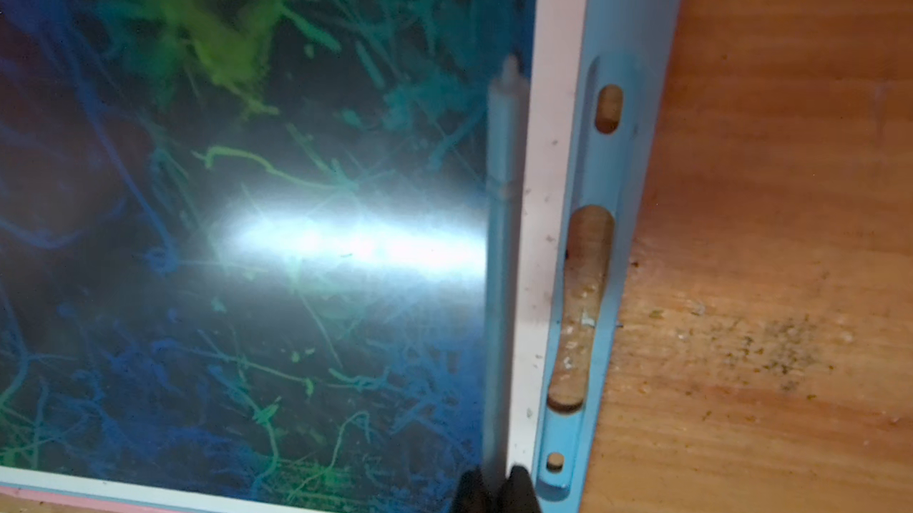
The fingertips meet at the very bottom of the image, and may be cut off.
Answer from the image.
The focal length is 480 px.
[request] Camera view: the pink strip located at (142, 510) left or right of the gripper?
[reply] left
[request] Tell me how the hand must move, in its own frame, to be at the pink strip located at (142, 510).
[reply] left by 5.2 in, down by 3.2 in, forward by 2.0 in
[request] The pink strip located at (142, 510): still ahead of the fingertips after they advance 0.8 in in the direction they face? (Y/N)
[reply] Y
